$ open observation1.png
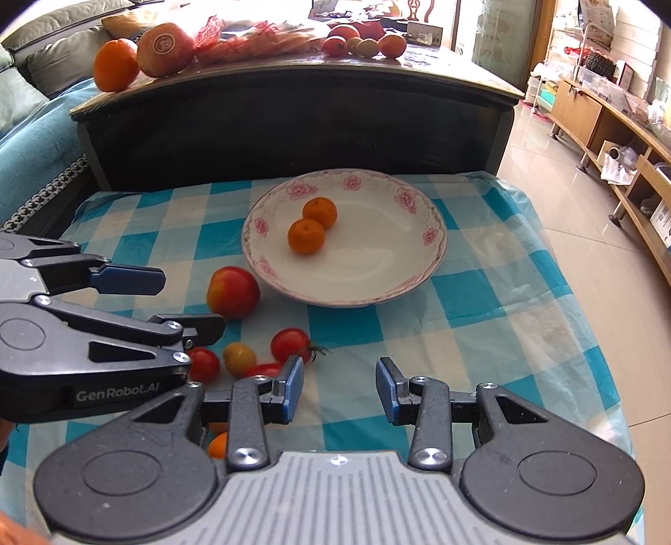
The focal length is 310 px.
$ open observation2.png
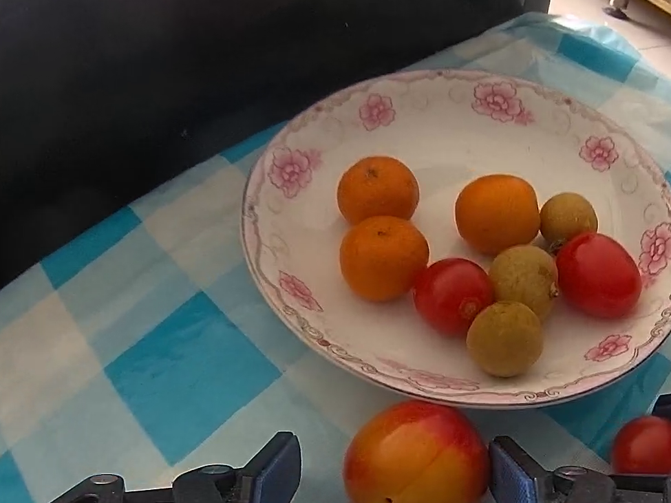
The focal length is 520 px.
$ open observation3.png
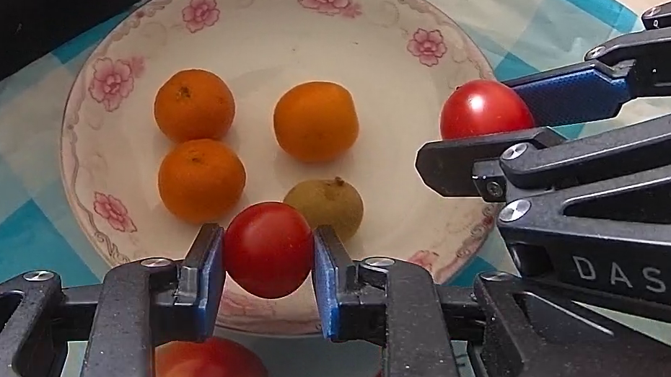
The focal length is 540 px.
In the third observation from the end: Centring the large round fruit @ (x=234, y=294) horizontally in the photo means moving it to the right.
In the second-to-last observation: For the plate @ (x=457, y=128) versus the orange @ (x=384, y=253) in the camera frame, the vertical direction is up.
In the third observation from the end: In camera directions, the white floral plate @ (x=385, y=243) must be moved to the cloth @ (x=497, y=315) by 3.5 in to the right, 2.5 in down and 1.8 in back.
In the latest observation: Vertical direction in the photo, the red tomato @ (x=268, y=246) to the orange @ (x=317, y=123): up.
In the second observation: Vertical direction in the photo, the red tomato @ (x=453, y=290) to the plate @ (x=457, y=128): up.
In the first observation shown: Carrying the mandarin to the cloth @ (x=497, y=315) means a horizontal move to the right in the frame.
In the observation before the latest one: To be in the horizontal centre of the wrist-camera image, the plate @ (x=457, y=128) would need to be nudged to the left.
